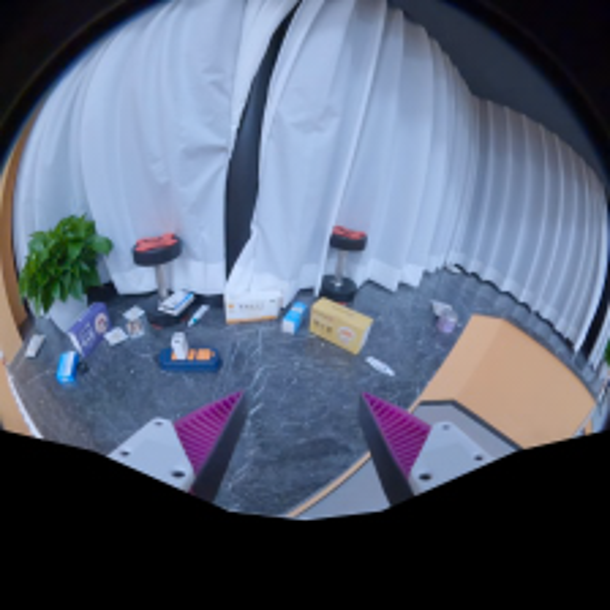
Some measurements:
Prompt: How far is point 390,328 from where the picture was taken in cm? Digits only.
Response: 82.4

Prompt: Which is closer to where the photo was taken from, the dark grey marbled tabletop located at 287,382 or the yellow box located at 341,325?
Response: dark grey marbled tabletop

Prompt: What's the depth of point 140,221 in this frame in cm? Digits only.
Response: 58.5

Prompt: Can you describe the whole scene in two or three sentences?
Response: A gripper with two purple ribbed fingers reaches over a dark grey marbled surface scattered with small boxes and packets. Two black stands with red tops stand at the back, and a leafy green plant is on the left. White curtains hang behind everything.

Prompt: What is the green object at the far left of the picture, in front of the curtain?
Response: A leafy plant

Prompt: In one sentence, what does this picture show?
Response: It shows a fisheye view from a gripper facing a dark marbled surface with assorted small boxes, a plant and white curtains behind.

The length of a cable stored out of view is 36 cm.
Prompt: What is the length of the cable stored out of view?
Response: The cable is 36 cm long.

